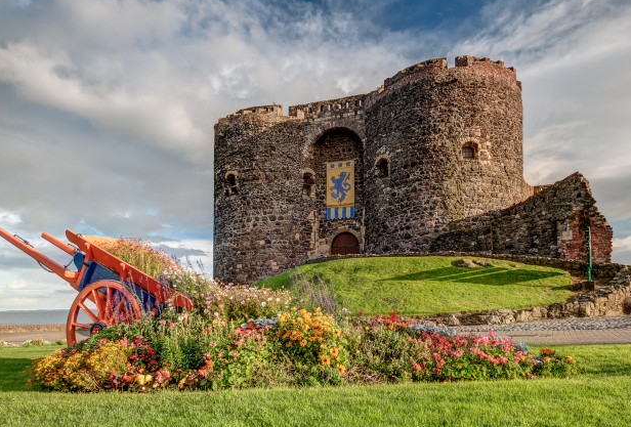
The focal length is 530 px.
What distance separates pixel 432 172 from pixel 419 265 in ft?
20.1

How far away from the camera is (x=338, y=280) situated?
60.5 ft

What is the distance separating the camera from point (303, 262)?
1012 inches

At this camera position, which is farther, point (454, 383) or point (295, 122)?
point (295, 122)

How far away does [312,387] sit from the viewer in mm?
6526

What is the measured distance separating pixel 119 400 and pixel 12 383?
319cm

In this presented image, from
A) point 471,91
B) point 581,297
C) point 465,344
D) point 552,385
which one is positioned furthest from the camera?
point 471,91

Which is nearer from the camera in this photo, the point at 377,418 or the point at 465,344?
the point at 377,418

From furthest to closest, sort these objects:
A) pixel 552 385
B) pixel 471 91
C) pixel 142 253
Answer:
pixel 471 91 > pixel 142 253 > pixel 552 385

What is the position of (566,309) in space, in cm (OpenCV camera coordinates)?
(712, 272, 1485)

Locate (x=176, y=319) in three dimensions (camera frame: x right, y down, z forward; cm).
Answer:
(-224, 172, 854)

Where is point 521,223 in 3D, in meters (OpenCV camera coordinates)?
(8.72, 0.43, 22.22)

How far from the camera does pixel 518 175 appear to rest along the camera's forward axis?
25.0m

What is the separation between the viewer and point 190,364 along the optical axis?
716 centimetres

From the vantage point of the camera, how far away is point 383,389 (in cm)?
624

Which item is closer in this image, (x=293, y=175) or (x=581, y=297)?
(x=581, y=297)

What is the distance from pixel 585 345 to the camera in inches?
357

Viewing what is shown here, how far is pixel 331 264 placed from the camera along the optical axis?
822 inches

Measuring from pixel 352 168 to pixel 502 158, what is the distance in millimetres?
8024

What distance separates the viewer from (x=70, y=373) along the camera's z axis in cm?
718

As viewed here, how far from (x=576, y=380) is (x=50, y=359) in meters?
7.22

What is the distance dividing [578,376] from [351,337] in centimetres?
311

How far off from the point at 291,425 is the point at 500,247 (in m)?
19.4
